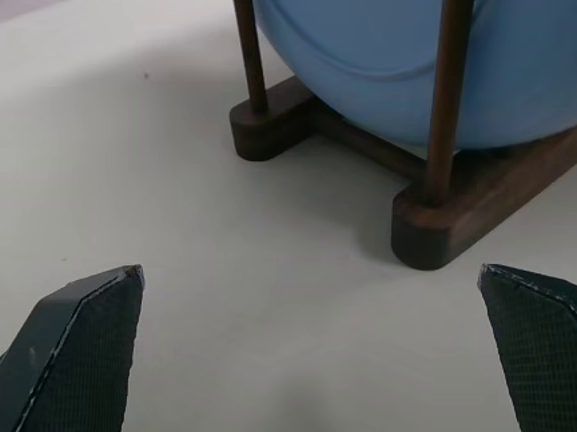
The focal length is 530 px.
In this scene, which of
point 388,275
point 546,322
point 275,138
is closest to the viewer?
point 546,322

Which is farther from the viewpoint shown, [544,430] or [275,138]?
[275,138]

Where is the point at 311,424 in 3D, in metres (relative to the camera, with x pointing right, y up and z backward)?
(0.006, -0.052, -0.130)

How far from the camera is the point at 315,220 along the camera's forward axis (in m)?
0.196

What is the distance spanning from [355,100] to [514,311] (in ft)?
0.370

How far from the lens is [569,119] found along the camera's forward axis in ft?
0.504

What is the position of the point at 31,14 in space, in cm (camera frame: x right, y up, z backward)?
(-20.4, 16.1, -41.3)

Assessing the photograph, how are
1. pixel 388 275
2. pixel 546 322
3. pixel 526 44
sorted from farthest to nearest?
pixel 388 275 → pixel 526 44 → pixel 546 322

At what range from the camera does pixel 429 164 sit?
0.159 metres

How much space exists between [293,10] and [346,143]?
2.31 inches

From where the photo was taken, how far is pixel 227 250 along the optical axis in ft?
0.612

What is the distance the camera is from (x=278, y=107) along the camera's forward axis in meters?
0.231

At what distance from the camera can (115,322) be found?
8.4 centimetres

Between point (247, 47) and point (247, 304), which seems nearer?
point (247, 304)

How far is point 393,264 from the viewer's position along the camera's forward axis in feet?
0.577

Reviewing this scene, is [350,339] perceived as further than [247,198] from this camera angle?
No

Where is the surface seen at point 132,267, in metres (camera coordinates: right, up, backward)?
(-0.028, -0.009, -0.093)

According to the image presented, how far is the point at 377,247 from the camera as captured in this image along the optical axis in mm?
183

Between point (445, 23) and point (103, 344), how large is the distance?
10.6 cm

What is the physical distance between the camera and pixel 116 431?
83 millimetres

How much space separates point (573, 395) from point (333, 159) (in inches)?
6.38

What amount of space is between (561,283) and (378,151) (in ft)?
0.421

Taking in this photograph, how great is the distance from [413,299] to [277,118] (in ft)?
0.333
